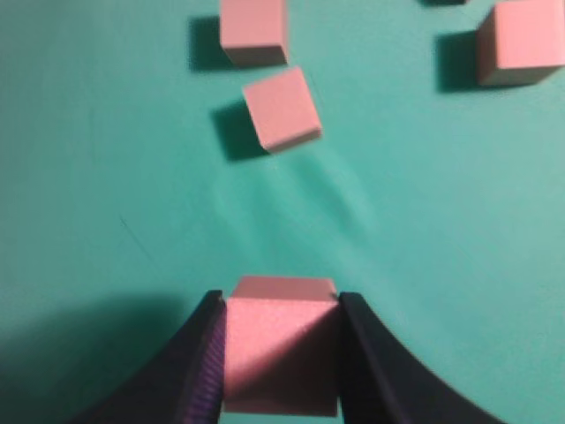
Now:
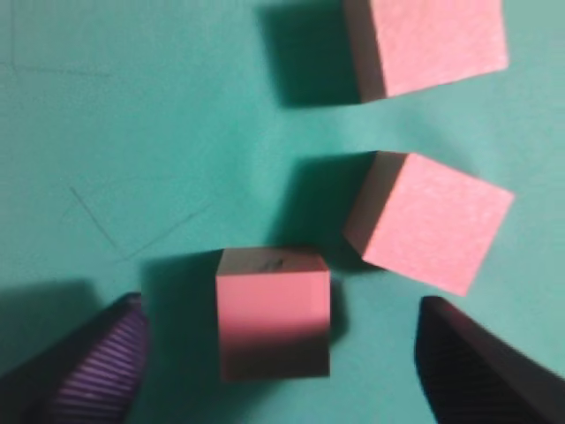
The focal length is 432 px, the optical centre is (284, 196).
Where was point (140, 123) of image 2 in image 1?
[151, 180]
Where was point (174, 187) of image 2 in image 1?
[170, 214]
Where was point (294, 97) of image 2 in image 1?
[232, 156]
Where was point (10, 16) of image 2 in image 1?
[85, 134]
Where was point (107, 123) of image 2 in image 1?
[133, 182]
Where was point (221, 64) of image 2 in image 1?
[191, 143]
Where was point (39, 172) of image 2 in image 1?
[100, 213]
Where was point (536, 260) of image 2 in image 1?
[399, 241]
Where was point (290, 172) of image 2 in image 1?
[234, 199]
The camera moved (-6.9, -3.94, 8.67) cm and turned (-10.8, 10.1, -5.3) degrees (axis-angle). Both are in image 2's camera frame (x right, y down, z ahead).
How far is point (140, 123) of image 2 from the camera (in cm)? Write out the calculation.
Same point in image 1: (151, 180)
Lens distortion: small
Corrected for the turn = (151, 180) rotated by (10.8, -10.1, 5.3) degrees = (63, 75)
Disparity in x = 63 - 140 = -77 px
Pixels from centre = 63 - 284 = -221 px
Depth = (focal length * move right - pixels from centre * move ahead) / disparity = (432 * (-6.9) - (-221) * 8.67) / (-77) = (-2980.8 - (-1916.07)) / (-77) = -1064.73 / (-77) = 13.8 cm
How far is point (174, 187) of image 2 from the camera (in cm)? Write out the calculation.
Same point in image 1: (170, 214)
Lens distortion: small
Corrected for the turn = (170, 214) rotated by (10.8, -10.1, 5.3) degrees = (84, 115)
Disparity in x = 84 - 174 = -90 px
Pixels from centre = 84 - 284 = -200 px
Depth = (focal length * move right - pixels from centre * move ahead) / disparity = (432 * (-6.9) - (-200) * 8.67) / (-90) = (-2980.8 - (-1734)) / (-90) = -1246.8 / (-90) = 13.9 cm
